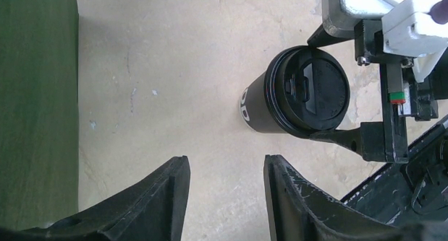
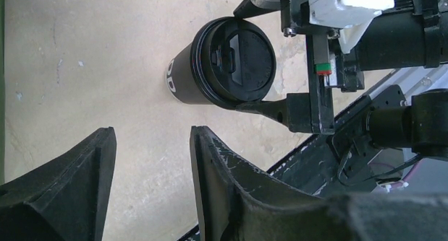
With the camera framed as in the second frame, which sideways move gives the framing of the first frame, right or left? Left
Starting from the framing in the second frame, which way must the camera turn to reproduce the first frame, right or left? Left
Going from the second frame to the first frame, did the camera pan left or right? Left
